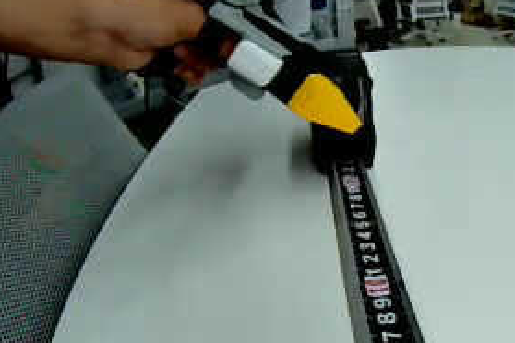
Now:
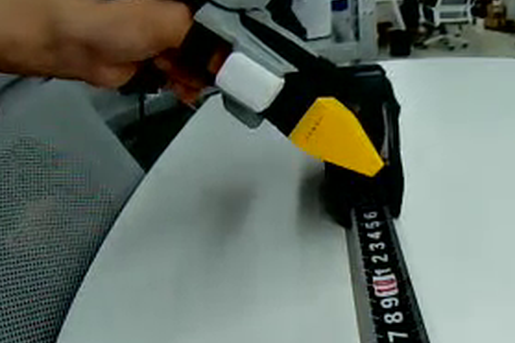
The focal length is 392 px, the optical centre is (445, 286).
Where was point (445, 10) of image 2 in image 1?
[422, 5]
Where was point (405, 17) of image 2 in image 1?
[382, 14]
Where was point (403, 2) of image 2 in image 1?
[380, 0]
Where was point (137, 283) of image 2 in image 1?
[154, 236]
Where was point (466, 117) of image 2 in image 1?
[438, 97]
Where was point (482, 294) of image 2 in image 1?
[449, 222]
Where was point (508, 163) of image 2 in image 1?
[474, 131]
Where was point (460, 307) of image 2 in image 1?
[431, 231]
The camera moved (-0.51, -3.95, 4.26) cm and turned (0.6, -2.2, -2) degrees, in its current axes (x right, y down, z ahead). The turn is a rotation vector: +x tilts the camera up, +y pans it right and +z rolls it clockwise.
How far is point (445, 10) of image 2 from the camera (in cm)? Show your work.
Same point in image 1: (422, 5)
Lens distortion: too large to triangulate
Estimated depth: about 354.5 cm
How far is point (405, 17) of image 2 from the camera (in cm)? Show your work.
Same point in image 1: (382, 14)
Lens distortion: too large to triangulate
Estimated depth: about 358.1 cm
